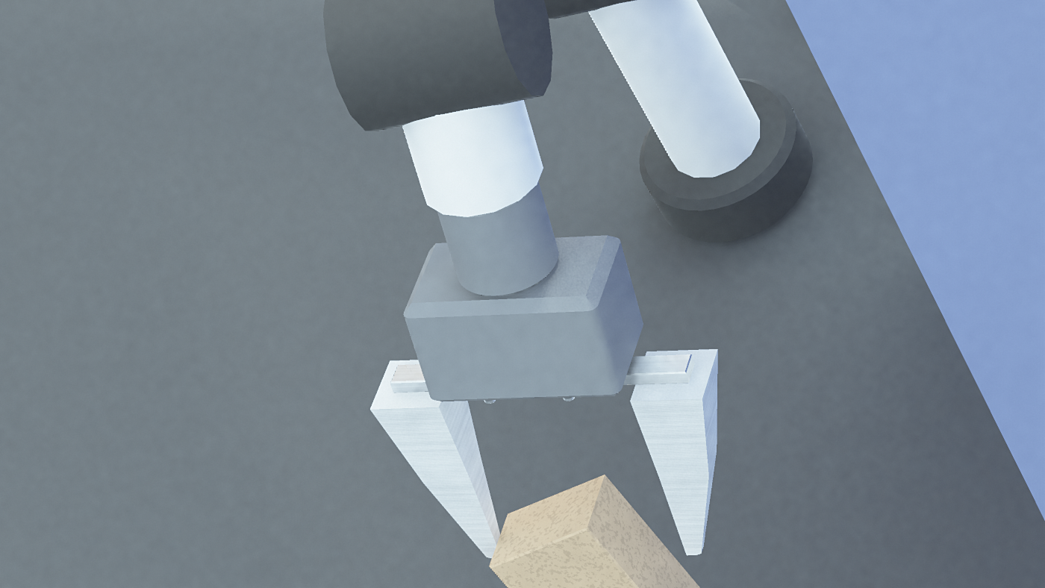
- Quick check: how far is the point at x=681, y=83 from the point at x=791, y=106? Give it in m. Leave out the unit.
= 0.09
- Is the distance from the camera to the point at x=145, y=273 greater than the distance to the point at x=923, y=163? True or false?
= True
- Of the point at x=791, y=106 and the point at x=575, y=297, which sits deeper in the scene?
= point at x=791, y=106
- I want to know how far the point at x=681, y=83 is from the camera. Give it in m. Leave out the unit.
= 1.86
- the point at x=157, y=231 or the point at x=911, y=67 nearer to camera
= point at x=911, y=67
